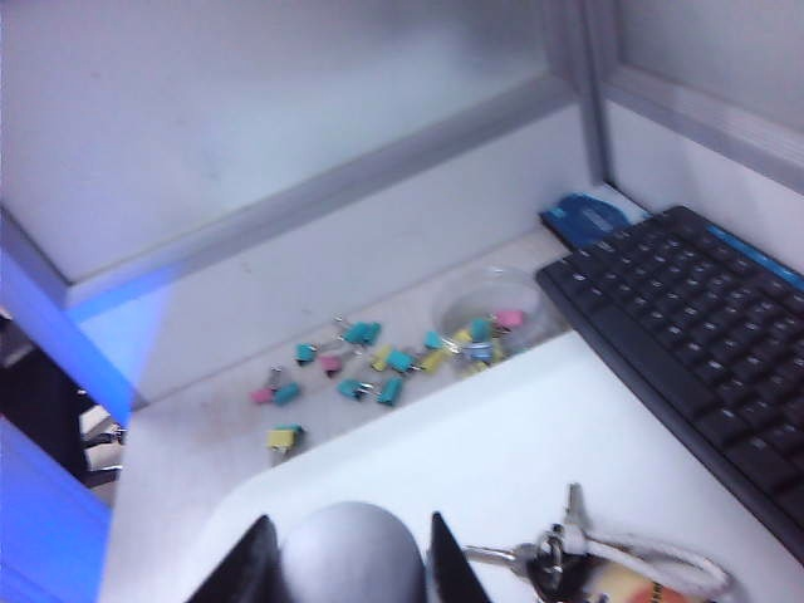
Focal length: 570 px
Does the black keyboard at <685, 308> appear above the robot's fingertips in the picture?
yes
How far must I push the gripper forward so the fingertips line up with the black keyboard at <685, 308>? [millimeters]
281mm
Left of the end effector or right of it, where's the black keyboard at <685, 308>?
right
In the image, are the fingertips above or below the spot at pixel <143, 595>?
above
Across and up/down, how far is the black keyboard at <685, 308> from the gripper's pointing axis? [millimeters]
196mm right, 134mm down
